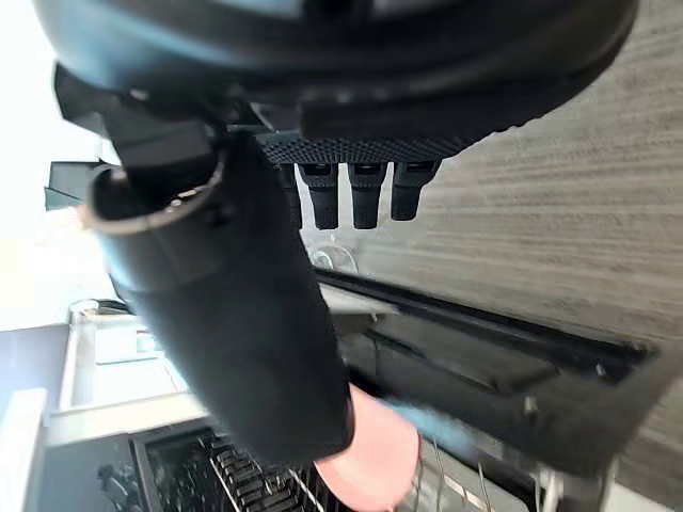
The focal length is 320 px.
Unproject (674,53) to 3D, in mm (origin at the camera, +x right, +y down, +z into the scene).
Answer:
(532, -334, 494)

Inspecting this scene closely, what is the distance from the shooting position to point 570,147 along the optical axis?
0.60 metres

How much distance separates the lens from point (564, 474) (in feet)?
0.27

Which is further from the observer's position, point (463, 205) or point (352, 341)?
point (463, 205)

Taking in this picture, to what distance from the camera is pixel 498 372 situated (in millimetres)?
159

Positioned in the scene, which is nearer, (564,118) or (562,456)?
(562,456)

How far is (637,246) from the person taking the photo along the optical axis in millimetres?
510

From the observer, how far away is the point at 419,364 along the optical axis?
0.531 ft

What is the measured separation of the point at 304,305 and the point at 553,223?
2.288ft

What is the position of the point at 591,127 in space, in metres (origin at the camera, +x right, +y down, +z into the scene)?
(0.449, -0.243, 0.582)

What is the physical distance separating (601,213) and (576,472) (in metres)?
0.62

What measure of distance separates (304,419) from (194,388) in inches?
0.94

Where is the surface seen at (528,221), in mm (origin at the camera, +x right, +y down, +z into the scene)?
(376, -80, 659)

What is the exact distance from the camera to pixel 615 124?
0.56 meters

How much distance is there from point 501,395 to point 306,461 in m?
0.09

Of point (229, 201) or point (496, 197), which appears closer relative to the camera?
point (229, 201)

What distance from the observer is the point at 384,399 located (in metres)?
0.13

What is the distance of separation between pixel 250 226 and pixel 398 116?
0.03m

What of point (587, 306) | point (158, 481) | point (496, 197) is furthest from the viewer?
point (496, 197)

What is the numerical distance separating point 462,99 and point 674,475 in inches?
27.61

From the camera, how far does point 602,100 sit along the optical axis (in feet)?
1.88

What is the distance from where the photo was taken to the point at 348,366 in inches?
5.86

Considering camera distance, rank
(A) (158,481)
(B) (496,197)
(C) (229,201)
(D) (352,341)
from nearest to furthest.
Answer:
(C) (229,201)
(D) (352,341)
(A) (158,481)
(B) (496,197)
